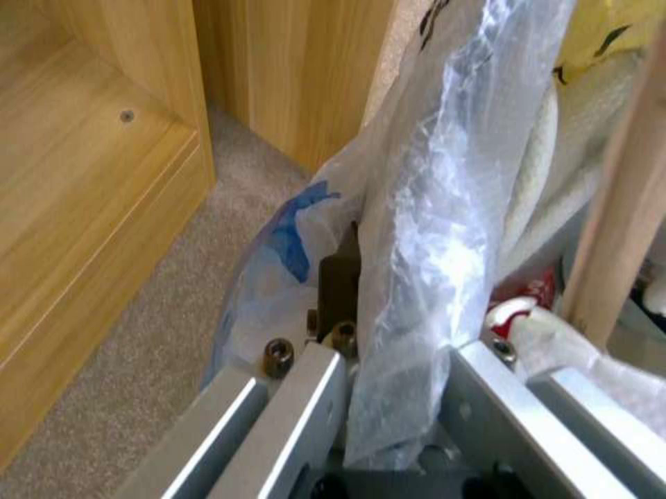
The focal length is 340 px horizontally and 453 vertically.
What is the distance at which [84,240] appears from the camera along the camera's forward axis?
311 mm

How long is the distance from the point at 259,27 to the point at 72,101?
0.705 feet

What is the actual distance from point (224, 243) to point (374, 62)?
244mm

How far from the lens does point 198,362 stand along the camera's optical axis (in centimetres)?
37.3

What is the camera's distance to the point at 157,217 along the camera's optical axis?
37.0 cm

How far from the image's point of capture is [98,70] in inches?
15.14

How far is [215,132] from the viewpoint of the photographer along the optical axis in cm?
49.3

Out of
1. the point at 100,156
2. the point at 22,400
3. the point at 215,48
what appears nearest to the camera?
the point at 22,400

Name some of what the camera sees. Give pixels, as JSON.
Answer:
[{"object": "crinkled clear bag", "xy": [431, 228]}, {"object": "wooden stick", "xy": [618, 208]}]

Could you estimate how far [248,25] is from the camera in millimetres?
412

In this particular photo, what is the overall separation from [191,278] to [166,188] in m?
0.086

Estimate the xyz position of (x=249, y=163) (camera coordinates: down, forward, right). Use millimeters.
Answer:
(-96, 483, -118)

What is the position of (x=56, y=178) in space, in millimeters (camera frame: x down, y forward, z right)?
(-55, 328, -270)

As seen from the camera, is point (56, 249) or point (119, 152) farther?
point (119, 152)

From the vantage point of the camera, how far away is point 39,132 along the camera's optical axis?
1.125 feet

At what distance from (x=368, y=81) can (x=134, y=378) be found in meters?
0.351

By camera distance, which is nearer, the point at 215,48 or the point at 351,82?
the point at 351,82

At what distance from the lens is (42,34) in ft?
1.278
